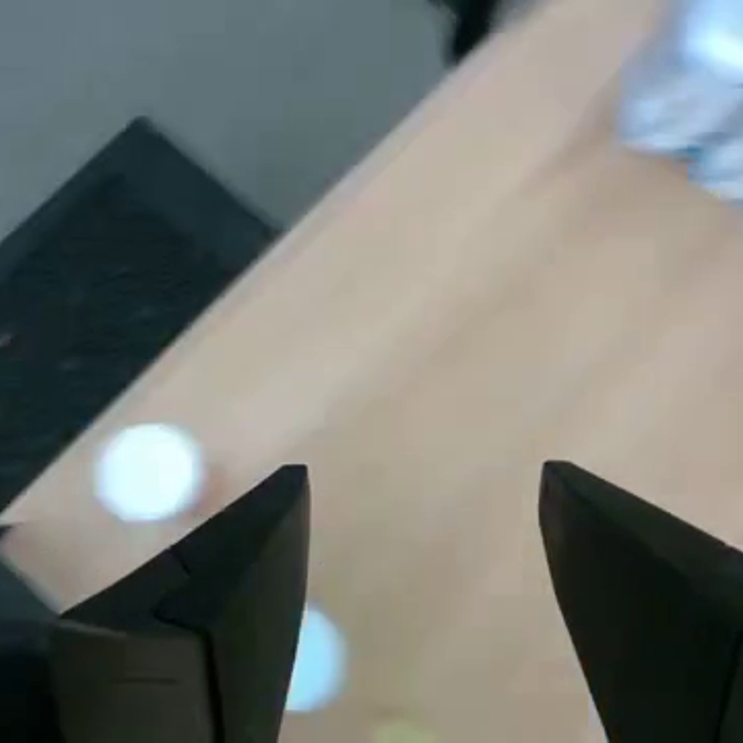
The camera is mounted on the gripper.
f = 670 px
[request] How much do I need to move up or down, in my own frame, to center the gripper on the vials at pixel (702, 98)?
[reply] That's 7.0 cm up, gripper frame.
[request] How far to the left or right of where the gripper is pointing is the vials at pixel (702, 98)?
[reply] Best guess: 11.9 cm right.
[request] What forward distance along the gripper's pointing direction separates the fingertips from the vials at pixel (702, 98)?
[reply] Approx. 18.0 cm.
